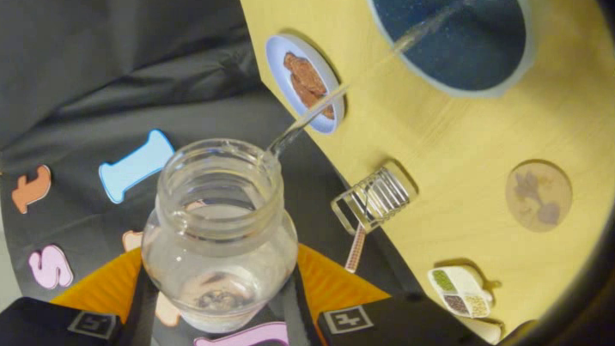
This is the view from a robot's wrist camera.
Distance of the point at (136,244) from the lens?

27.9 inches.

Is the point at (321,87) less than 30 inches out from the lens?

Yep.

Estimate the camera's range to the point at (438,93).

9.9 inches.

Let me know the depth of the point at (76,264).

27.1 inches.

